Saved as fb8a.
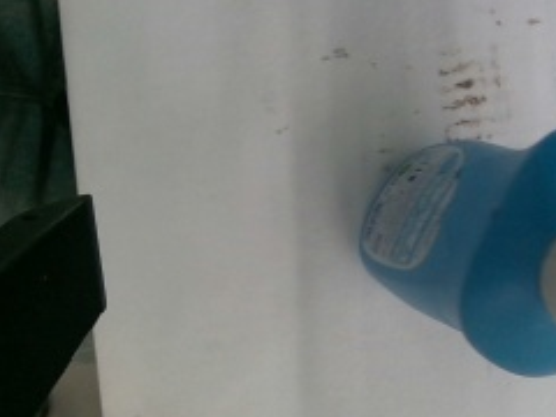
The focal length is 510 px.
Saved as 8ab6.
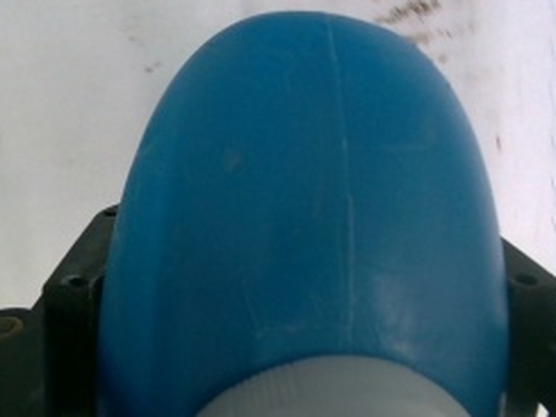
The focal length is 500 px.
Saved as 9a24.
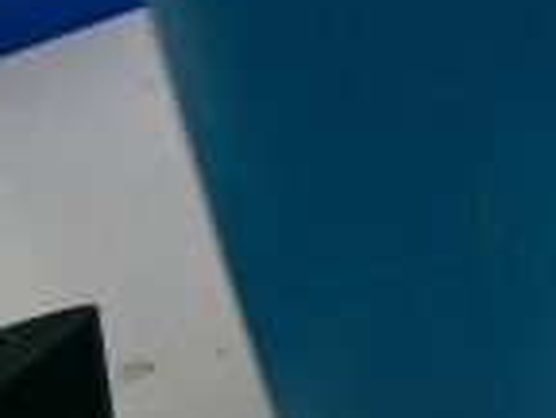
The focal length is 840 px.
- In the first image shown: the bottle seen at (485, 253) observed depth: 15.2 centimeters
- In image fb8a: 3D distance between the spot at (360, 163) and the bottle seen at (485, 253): 15.8 centimeters
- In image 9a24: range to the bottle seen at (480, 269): 4.9 centimeters
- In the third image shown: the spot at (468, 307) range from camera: 5.1 centimeters
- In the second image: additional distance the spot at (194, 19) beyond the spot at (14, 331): 14.6 centimeters
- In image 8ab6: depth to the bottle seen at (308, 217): 6.9 centimeters
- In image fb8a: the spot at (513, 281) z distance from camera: 14.8 centimeters
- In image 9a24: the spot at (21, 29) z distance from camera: 36.9 centimeters
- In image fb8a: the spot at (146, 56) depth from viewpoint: 29.6 centimeters
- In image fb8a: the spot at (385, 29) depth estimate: 30.0 centimeters
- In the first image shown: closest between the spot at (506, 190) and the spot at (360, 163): the spot at (506, 190)
